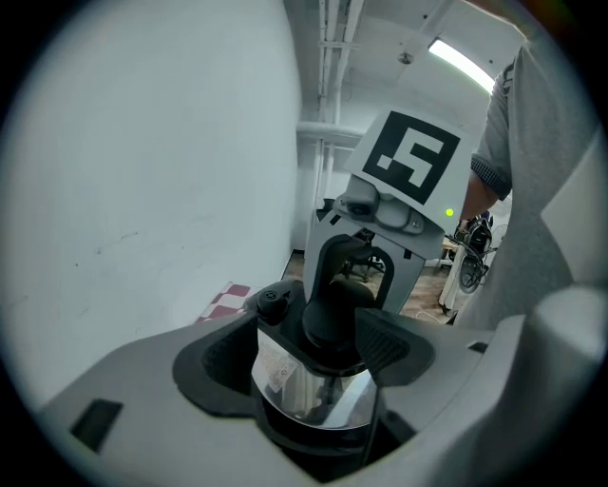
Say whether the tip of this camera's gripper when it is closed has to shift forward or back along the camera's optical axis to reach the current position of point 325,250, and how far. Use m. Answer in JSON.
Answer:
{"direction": "forward", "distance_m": 0.041}

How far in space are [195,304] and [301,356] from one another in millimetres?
411

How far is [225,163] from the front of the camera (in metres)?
0.444

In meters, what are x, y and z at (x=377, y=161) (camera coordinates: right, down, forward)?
(0.059, -0.066, 0.101)

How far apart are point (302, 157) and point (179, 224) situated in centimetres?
209.9

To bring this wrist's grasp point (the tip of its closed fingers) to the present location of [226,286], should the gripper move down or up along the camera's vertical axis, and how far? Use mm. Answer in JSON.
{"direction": "down", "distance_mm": 127}

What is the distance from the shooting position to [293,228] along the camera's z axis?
2.263m

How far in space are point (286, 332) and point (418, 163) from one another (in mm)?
197

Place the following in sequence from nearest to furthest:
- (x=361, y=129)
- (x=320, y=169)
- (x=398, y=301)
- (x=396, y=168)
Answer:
(x=396, y=168) → (x=398, y=301) → (x=361, y=129) → (x=320, y=169)

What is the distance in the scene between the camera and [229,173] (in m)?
0.479

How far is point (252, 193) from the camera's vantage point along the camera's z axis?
703 millimetres

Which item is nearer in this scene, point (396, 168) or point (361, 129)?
point (396, 168)

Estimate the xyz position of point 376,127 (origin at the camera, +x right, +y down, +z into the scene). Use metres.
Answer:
(0.061, -0.097, 0.095)

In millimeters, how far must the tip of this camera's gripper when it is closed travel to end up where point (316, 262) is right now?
55

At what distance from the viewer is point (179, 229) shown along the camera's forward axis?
0.296m

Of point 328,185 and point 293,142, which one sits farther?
point 328,185

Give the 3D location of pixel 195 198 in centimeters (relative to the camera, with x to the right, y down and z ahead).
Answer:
(-31.0, -12.4, 33.7)

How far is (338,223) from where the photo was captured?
0.143 meters

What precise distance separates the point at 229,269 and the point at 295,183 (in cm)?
182.3

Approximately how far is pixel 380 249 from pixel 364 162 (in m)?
0.080

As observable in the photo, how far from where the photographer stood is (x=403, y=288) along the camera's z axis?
0.115m

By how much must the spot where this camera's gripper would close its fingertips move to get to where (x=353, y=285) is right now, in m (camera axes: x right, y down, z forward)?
(0.052, 0.000, 0.057)

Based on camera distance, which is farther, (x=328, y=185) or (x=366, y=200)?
(x=328, y=185)

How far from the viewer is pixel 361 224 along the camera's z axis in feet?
0.433

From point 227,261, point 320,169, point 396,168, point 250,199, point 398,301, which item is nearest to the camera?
point 396,168

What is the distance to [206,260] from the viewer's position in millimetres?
414

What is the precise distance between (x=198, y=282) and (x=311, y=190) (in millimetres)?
2051
